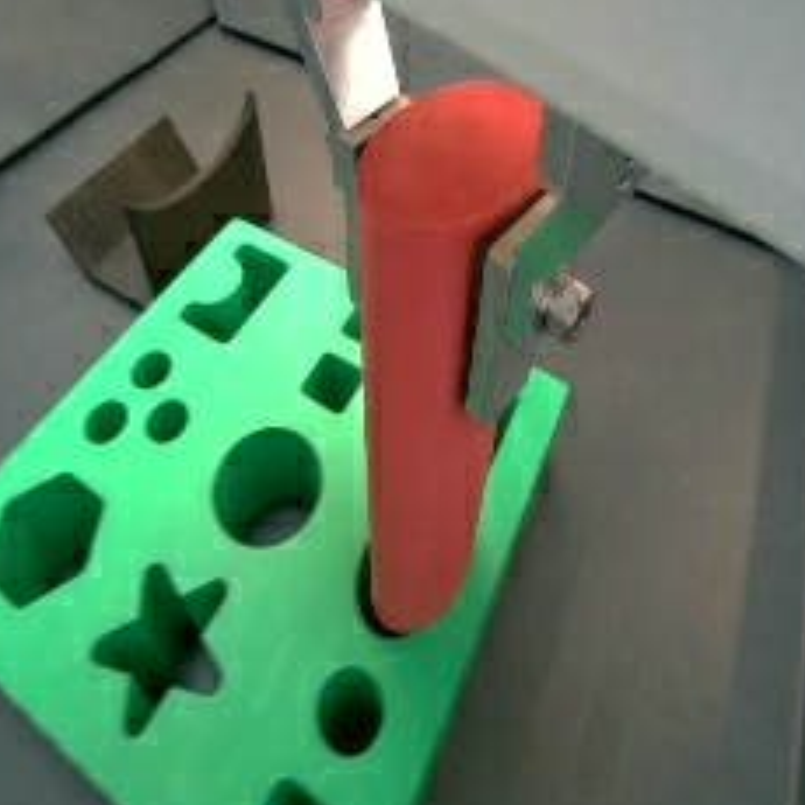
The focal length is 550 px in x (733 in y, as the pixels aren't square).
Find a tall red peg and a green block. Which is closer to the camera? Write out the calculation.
Tall red peg: pixel (428, 341), depth ≈ 12.8 cm
Green block: pixel (222, 551), depth ≈ 24.6 cm
Comparison: 12.8 < 24.6
Closer to the camera: tall red peg
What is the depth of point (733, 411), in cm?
35.1
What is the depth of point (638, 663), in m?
0.28
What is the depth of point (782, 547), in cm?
30.6
